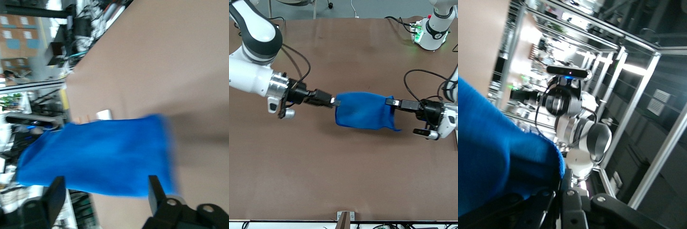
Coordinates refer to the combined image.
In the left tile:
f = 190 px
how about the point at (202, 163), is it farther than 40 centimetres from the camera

yes

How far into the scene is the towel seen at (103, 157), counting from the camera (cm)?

28.5 centimetres

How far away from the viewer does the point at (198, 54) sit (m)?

0.445 metres

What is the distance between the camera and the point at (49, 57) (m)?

1.200 metres

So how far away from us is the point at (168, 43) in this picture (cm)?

51.7 centimetres

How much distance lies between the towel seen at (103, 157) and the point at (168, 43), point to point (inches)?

15.5 inches

